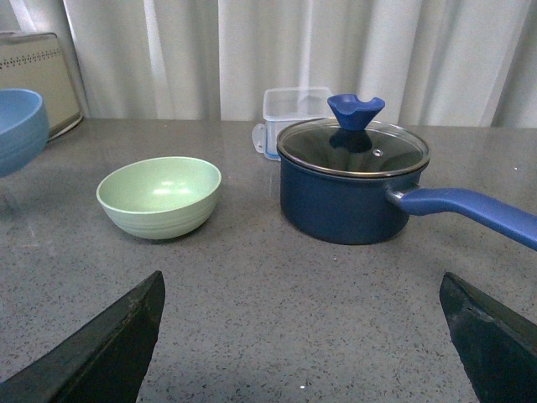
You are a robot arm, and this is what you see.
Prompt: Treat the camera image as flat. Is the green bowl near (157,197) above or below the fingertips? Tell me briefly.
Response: The green bowl near (157,197) appears above the fingertips in the camera image.

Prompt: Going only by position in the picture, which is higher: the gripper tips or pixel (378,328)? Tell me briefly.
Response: In the picture, the gripper tips appear higher than pixel (378,328).

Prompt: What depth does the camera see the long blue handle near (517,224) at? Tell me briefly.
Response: 0.236 meters or so.

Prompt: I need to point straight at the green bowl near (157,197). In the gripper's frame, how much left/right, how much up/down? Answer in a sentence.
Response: It's 0.153 meters left and 0.137 meters down in the gripper's frame.

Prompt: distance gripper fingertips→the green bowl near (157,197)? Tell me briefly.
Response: Estimated at 0.365 meters.

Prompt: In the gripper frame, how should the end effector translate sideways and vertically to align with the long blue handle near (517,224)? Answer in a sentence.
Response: It's 0.168 meters right and 0.060 meters down.

